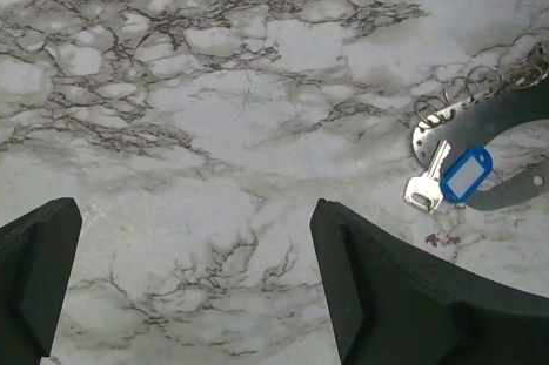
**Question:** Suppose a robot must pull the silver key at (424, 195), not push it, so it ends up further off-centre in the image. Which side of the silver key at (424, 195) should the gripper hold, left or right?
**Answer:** right

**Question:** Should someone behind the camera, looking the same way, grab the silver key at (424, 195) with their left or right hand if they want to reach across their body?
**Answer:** left

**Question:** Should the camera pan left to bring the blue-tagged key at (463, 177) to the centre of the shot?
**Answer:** no

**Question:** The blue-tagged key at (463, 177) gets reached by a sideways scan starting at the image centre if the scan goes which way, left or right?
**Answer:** right

